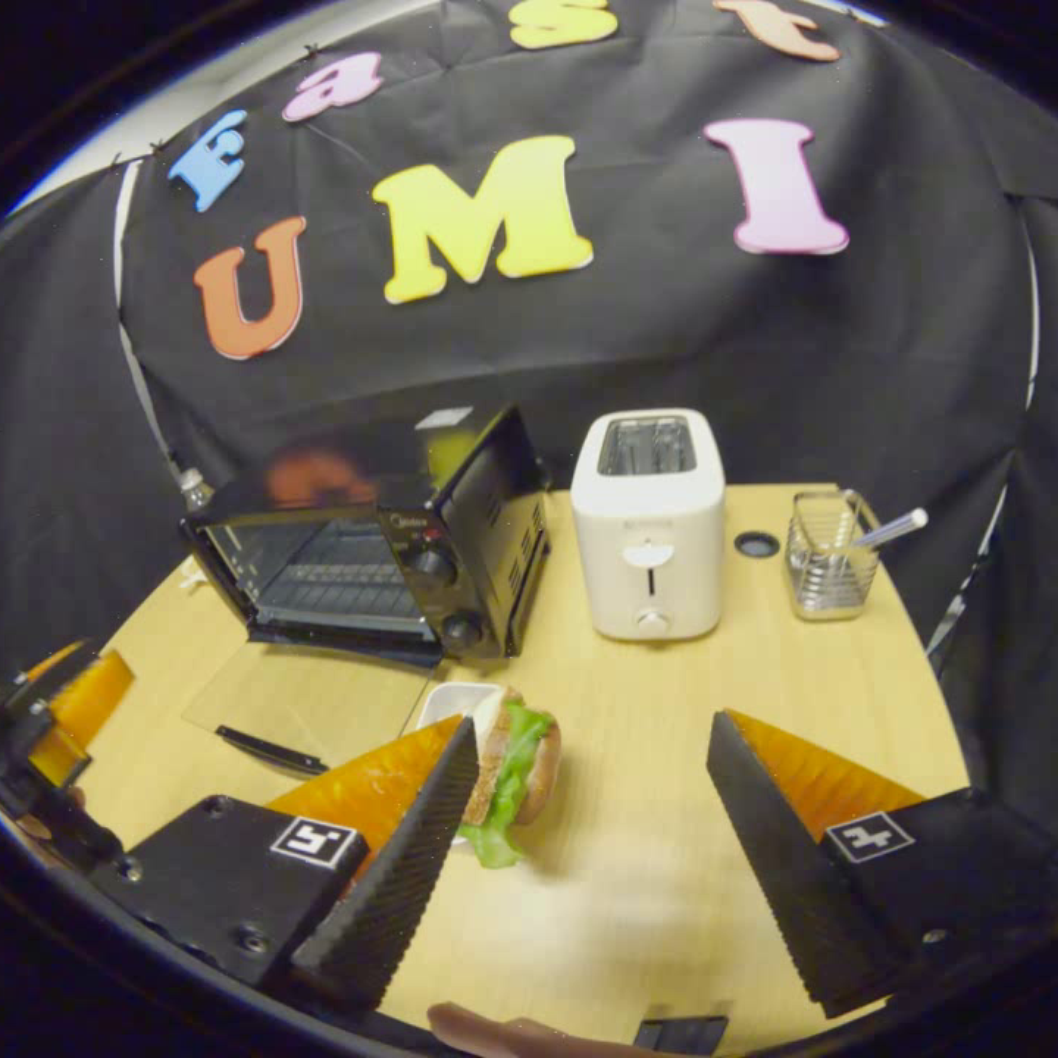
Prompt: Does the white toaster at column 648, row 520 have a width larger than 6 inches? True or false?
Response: False

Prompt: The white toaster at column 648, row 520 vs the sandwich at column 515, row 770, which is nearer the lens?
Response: The sandwich

